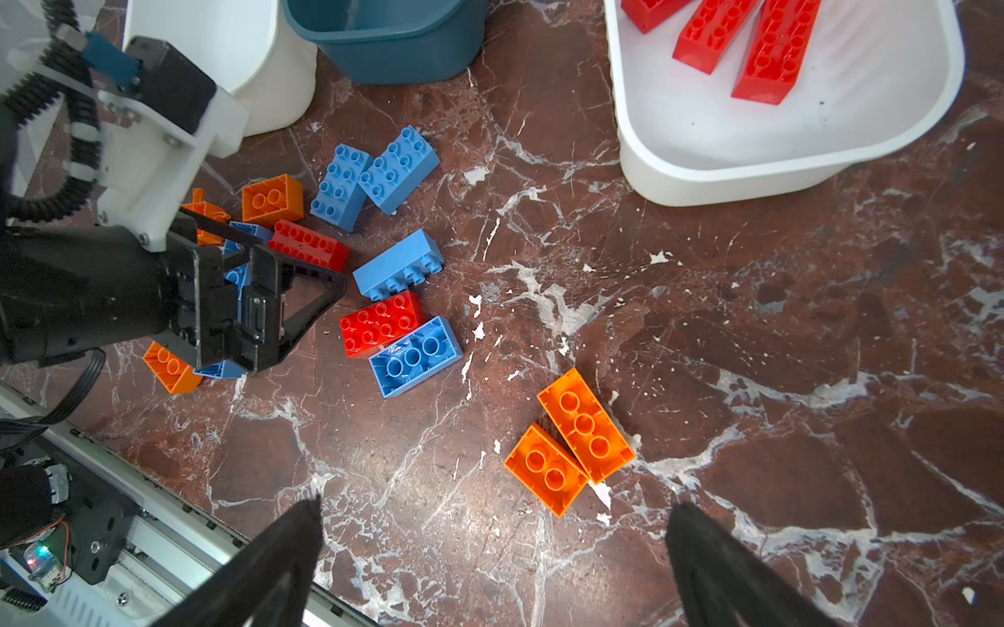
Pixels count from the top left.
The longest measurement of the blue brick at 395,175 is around 6.2 cm.
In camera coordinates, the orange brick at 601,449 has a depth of 23.1 cm.
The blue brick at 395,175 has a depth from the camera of 28.7 cm.
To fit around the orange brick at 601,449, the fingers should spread 3.1 cm.
